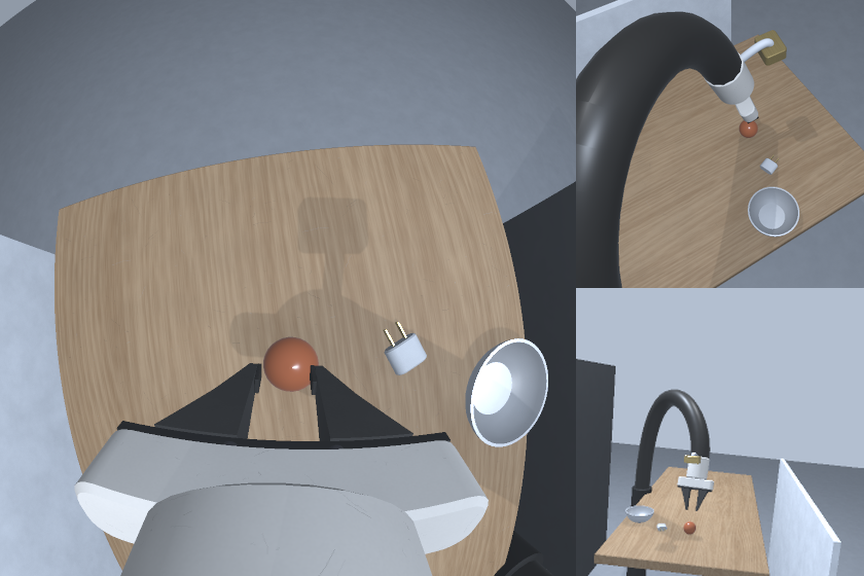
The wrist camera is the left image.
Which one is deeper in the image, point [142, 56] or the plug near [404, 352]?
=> point [142, 56]
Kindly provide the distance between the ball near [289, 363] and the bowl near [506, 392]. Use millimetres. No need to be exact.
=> 227
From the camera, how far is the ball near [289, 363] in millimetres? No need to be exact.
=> 203
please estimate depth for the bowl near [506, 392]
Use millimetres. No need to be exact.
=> 229
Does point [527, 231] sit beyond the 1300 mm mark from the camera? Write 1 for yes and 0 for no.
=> 0
